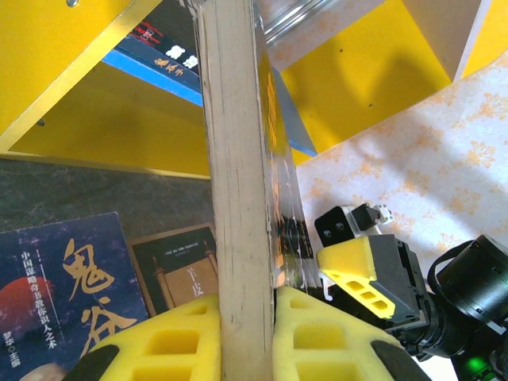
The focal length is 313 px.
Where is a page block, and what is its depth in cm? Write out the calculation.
Position in the image: (238, 199)
Opposite edges: (212, 192), (264, 188)
Size in the image = sqrt((264 - 212)^2 + (192 - 188)^2) = 52 px
Physical size ≈ 1.2 cm
Depth = focal length * physical size / size in the image = 313 * 1.2 / 52 = 7.2 cm
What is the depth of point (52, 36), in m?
0.199
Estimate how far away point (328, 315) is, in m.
0.073
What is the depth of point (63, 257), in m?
0.233
